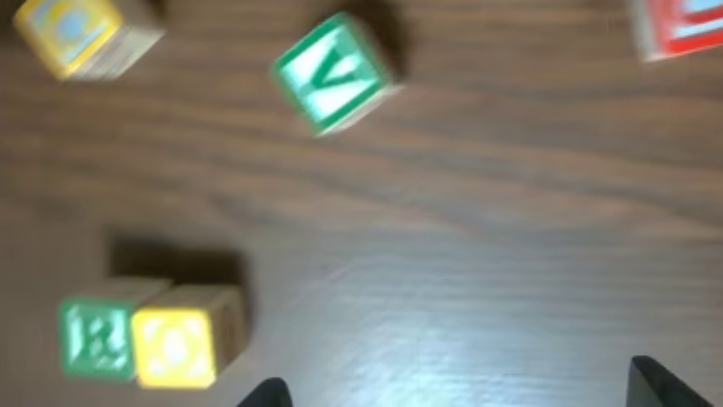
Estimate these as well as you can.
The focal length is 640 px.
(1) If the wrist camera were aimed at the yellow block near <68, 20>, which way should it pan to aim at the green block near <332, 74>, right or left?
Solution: right
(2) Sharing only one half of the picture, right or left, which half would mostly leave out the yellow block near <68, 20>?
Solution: right
